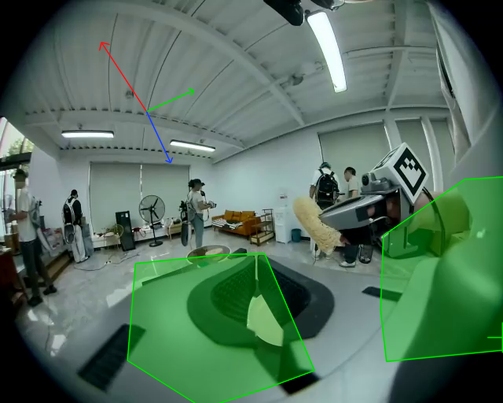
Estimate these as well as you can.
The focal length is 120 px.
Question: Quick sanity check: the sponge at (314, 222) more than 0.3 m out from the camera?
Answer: No

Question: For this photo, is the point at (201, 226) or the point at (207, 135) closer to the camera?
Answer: point at (201, 226)

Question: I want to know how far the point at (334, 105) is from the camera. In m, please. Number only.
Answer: 1.8

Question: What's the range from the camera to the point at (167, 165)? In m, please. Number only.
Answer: 3.7

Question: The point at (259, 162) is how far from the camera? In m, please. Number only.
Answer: 3.5

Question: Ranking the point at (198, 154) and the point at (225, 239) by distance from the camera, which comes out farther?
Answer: point at (198, 154)

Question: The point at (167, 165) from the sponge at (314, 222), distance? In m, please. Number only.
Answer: 4.9

